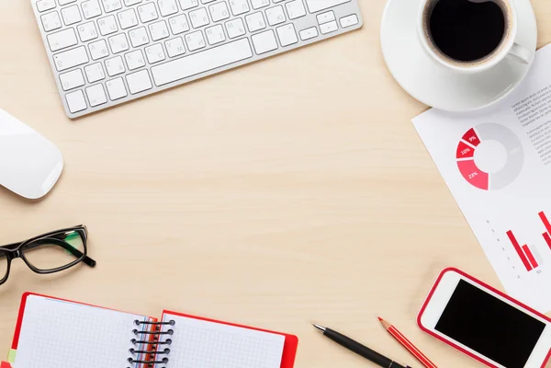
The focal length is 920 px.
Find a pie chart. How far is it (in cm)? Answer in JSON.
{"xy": [477, 143], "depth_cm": 85.2}
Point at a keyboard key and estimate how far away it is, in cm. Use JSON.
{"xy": [202, 62], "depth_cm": 84.5}
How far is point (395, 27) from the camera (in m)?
0.837
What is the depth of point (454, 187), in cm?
85.4
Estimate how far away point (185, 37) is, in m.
0.842
